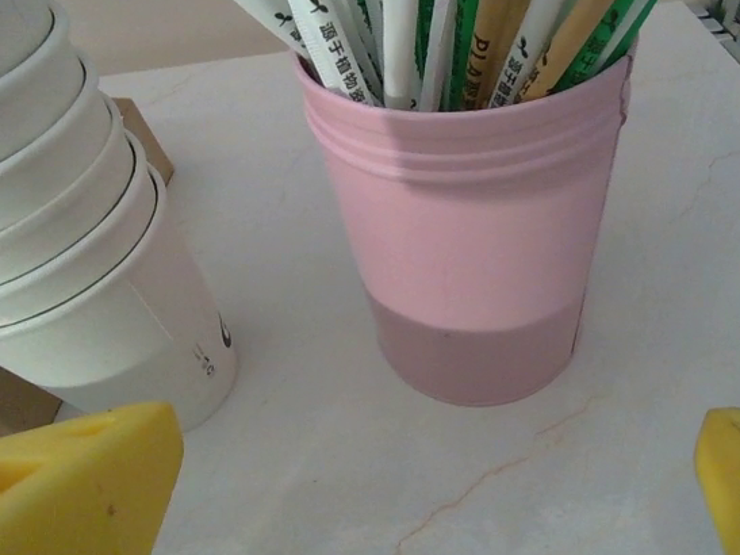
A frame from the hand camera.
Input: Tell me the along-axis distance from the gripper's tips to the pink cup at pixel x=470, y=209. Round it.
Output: 0.07 m
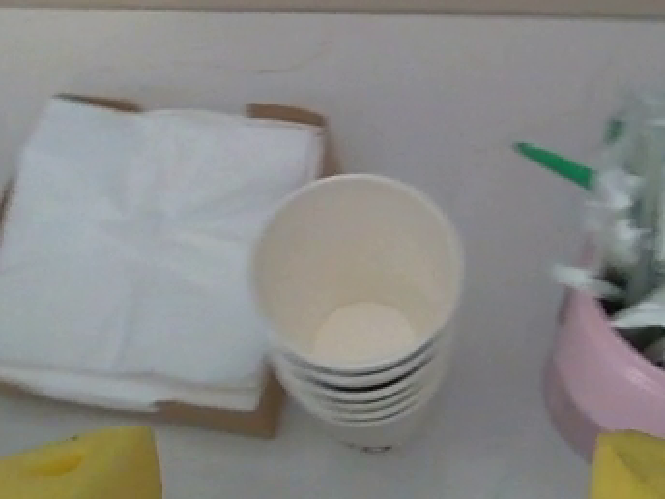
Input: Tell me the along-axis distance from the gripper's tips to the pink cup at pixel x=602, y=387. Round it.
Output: 0.21 m
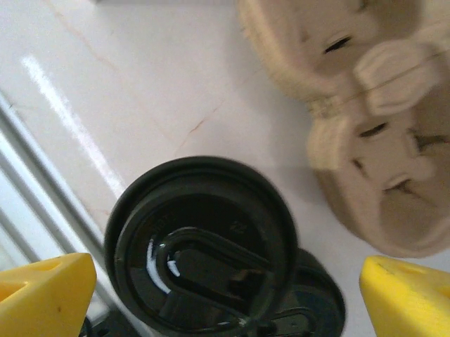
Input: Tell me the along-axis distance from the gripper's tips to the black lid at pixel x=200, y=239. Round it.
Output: 0.02 m
